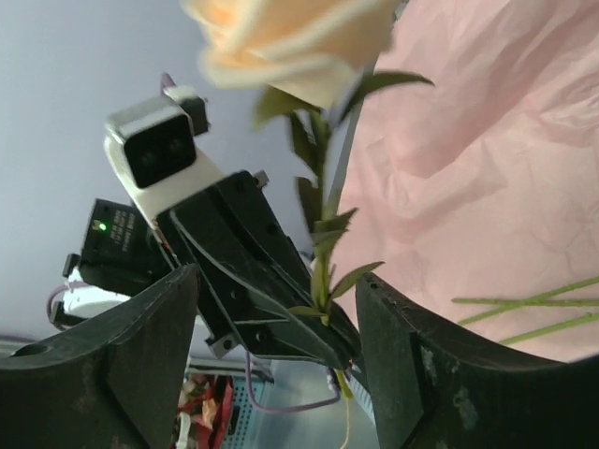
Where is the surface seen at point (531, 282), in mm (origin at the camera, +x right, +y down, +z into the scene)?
(220, 55, 391)

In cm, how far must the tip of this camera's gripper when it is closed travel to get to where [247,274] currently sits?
6.8

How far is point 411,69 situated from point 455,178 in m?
0.13

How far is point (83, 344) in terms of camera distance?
0.234ft

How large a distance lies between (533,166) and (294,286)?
0.30 metres

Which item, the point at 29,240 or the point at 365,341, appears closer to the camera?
the point at 365,341

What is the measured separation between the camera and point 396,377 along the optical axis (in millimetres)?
87

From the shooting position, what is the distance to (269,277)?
0.21 metres

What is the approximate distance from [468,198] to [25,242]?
752mm

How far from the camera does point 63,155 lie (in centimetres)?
72.1

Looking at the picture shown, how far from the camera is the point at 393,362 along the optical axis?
3.49 inches

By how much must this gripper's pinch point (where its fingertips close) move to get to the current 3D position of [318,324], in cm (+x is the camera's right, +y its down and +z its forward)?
(1.8, 3.0, 4.3)

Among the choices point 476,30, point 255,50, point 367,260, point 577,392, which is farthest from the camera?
point 367,260

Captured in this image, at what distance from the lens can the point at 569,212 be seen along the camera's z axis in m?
0.36

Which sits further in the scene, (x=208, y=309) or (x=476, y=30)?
(x=476, y=30)

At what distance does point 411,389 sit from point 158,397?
0.186ft

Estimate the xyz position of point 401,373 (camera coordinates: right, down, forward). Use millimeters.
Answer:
(21, 31, 83)

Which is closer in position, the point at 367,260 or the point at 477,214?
the point at 477,214

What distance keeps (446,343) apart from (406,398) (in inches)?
0.55

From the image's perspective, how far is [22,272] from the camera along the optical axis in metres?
0.74

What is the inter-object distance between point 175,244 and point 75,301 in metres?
0.34

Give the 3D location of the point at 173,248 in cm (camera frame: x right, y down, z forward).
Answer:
(-7.3, 1.4, 23.1)

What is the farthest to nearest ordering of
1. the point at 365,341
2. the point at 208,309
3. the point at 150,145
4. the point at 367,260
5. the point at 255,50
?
1. the point at 367,260
2. the point at 208,309
3. the point at 150,145
4. the point at 365,341
5. the point at 255,50

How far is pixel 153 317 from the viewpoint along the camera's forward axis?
0.09m

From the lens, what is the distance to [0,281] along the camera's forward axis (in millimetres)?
728

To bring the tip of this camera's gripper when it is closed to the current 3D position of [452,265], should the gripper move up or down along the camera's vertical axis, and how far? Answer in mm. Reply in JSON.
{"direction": "down", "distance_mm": 31}

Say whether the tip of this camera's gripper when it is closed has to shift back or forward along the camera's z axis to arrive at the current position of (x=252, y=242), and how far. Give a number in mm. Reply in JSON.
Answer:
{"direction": "forward", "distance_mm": 79}
